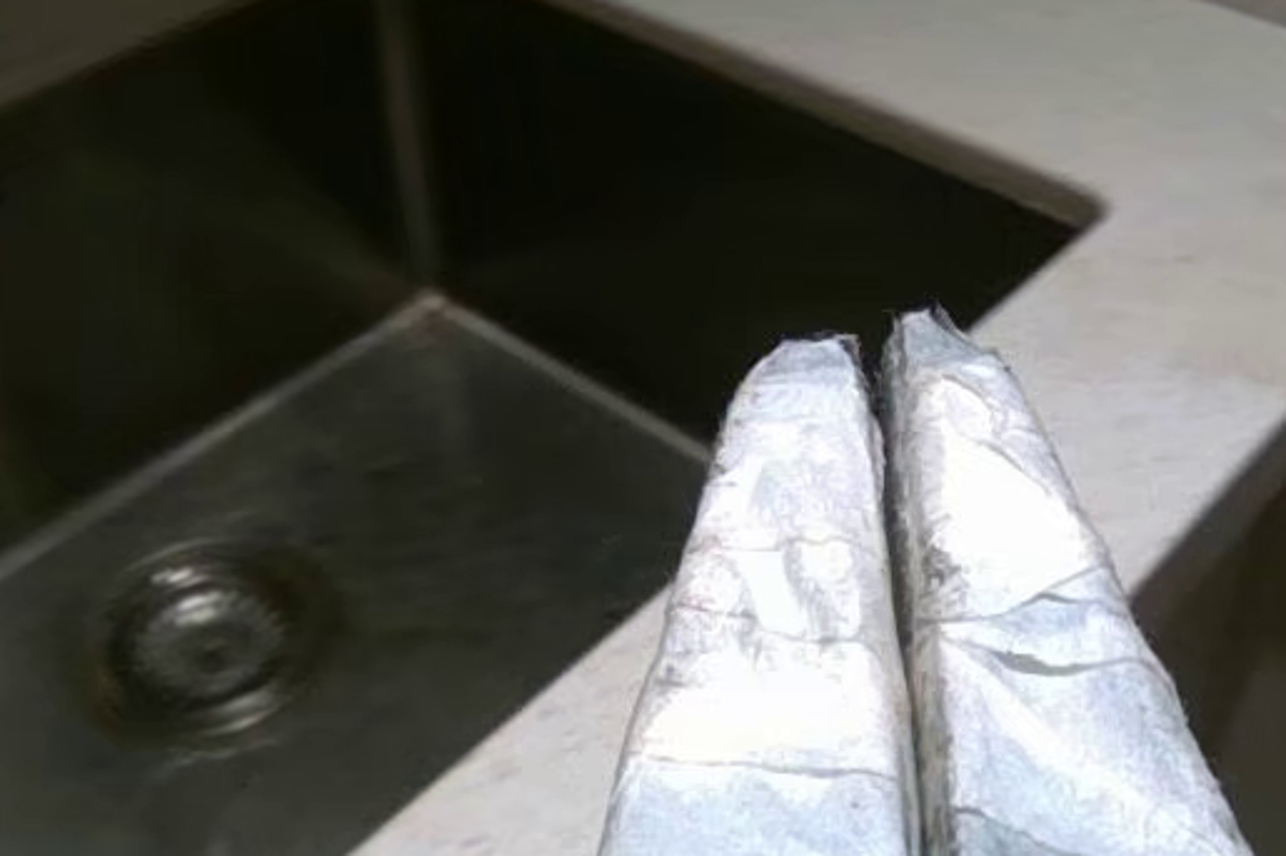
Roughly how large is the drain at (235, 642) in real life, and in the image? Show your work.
Physical size ~ 9.9 cm
Endpoints: (98, 642), (320, 642)
Apparent size = 320 - 98 = 222 px
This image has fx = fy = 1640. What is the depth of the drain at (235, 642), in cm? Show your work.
Distance = focal length * physical size / apparent size = 1640 * 9.9 / 222 = 73.1 cm
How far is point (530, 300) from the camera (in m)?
0.85
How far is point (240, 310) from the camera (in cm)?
81.0
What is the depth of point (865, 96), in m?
0.65
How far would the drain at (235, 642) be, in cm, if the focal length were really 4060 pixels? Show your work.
Distance = focal length * physical size / apparent size = 4060 * 9.9 / 222 = 181.1 cm
